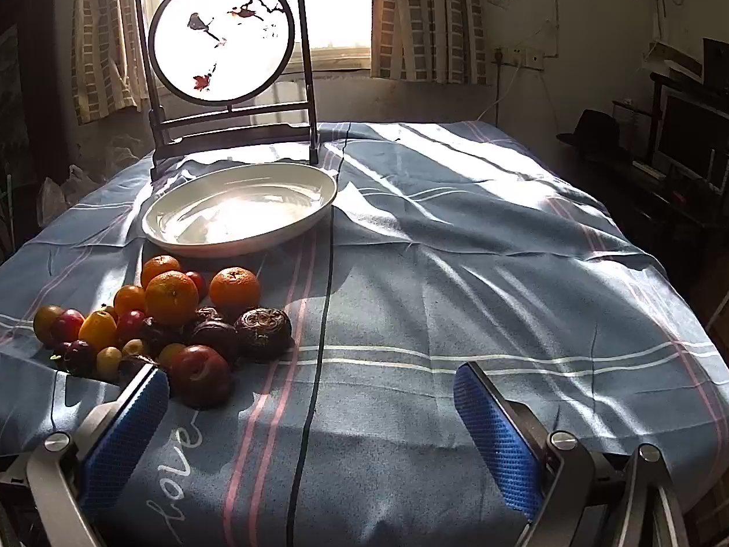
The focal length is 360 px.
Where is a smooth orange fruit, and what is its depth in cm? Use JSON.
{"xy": [170, 291], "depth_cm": 25.4}
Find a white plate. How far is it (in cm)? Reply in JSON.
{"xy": [238, 210], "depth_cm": 47.3}
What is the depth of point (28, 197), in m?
1.427
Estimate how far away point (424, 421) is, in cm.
18.8
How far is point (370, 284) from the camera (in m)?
0.319
